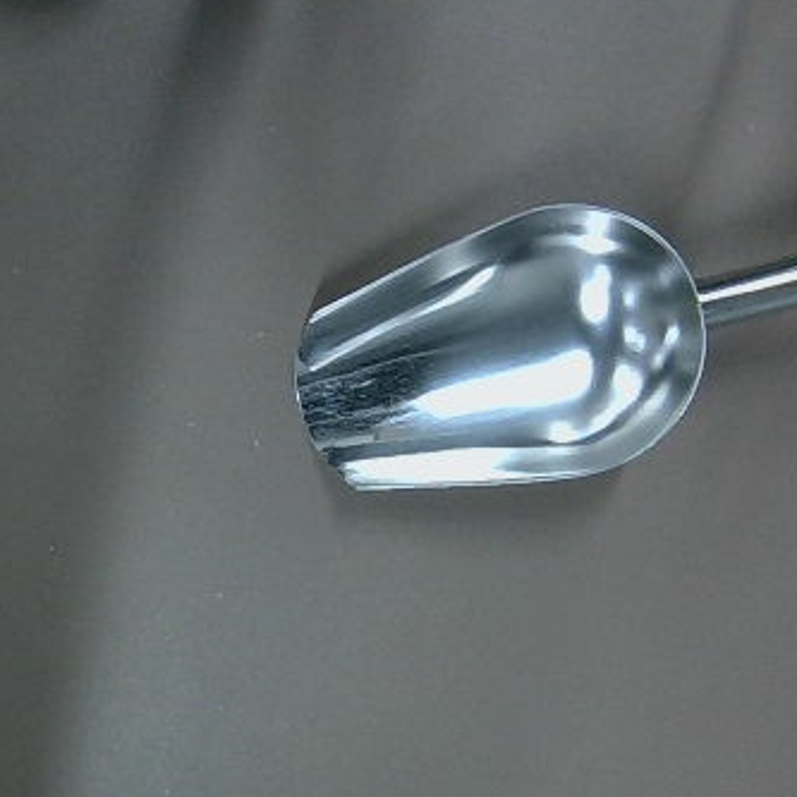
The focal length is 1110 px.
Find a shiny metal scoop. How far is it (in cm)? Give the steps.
Pixel: (534, 348)
Opposite edges: (589, 207), (679, 416)
Apparent size = √((679 - 589)² + (416 - 207)²) = 228 px
Actual size ≈ 8.2 cm
Depth = focal length · actual size / apparent size = 1110 · 8.2 / 228 = 39.9 cm
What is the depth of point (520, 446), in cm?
42.0
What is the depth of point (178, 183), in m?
0.43
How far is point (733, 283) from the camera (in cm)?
39.0
